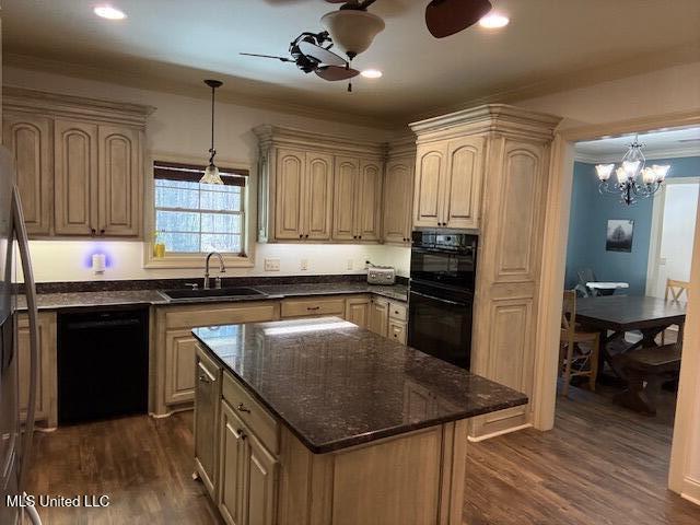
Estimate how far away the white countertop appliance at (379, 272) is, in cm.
490.2
